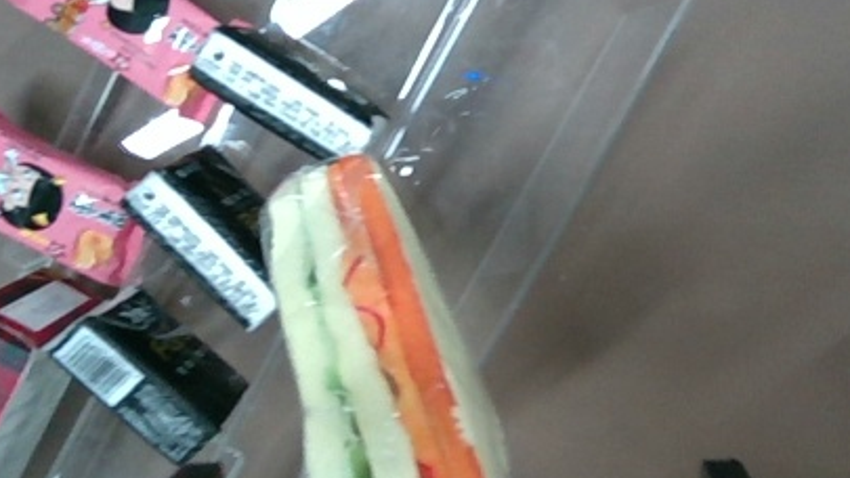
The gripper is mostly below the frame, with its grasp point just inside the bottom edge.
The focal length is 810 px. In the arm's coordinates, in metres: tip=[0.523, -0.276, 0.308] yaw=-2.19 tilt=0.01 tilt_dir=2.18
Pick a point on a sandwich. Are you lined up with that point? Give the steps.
Sandwich: pixel (376, 359)
Going straight down, the gripper lands at: (509, 207)
Error right in the picture ≈ -0.038 m
Error up in the picture ≈ -0.014 m
Picture right, in the arm's axes = (cos(yaw), sin(yaw)) = (cos(-2.19), sin(-2.19)) = (-0.580, -0.814)
Picture up, in the arm's axes = (-sin(yaw), cos(yaw)) = (0.814, -0.580)
Move = error right × picture right + error up × picture up = -0.038 × (-0.580, -0.814) + (-0.014) × (0.814, -0.580) = (0.011, 0.039) m
Goal = tip + move = (0.523, -0.276) + (0.011, 0.039) = (0.534, -0.237) m
Distance to move = √(0.011² + 0.039²) = 0.041 m
Lined up (within 0.02 m)? 0.041 ≥ 0.02, so no
